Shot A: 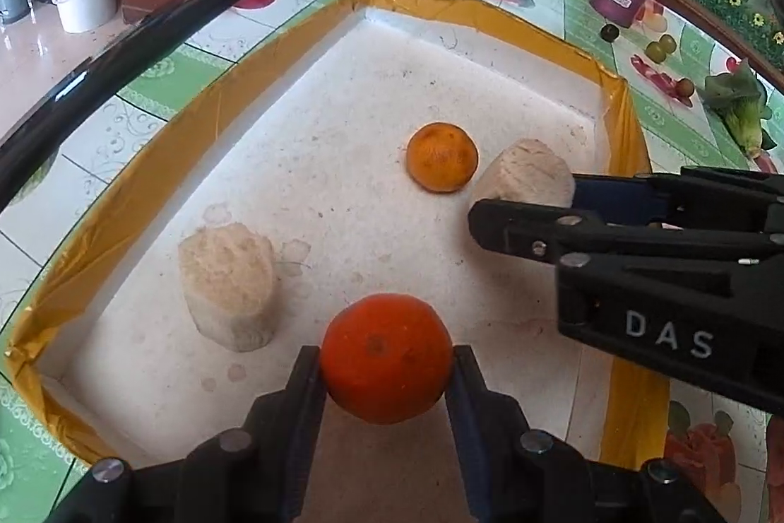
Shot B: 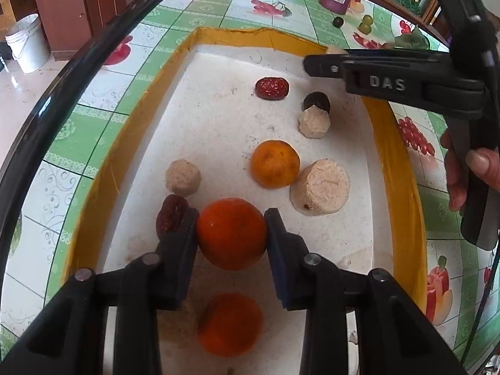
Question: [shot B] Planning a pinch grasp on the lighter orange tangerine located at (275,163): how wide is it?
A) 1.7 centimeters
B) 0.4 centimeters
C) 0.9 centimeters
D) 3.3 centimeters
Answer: D)

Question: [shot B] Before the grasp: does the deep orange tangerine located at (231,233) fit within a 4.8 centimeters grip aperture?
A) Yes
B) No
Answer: A)

